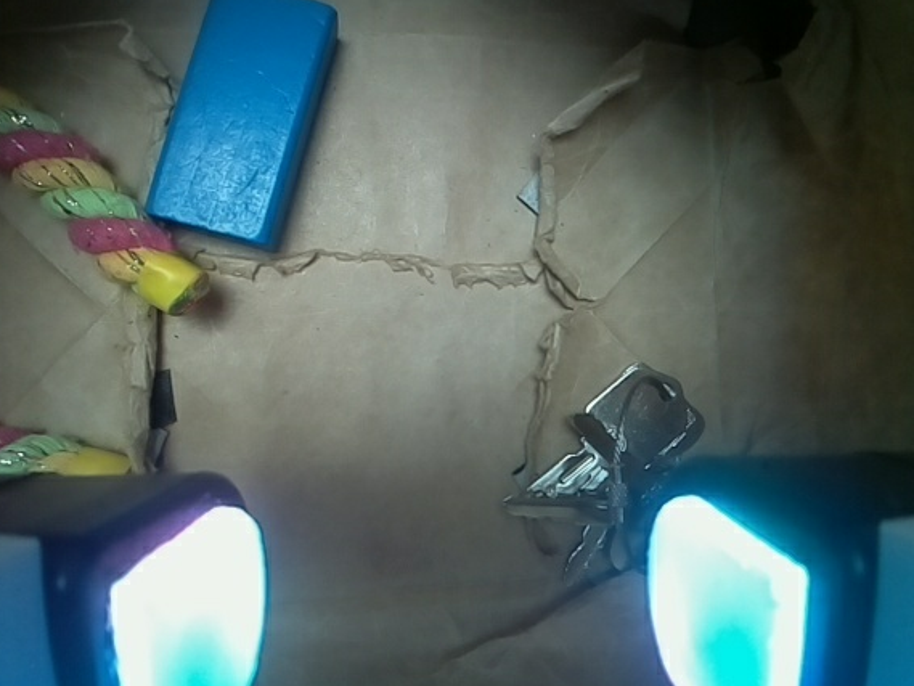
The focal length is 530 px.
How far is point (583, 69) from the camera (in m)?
0.148
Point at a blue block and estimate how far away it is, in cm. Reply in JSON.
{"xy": [241, 126], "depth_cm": 12.2}
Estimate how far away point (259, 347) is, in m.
0.137
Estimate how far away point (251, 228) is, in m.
0.123
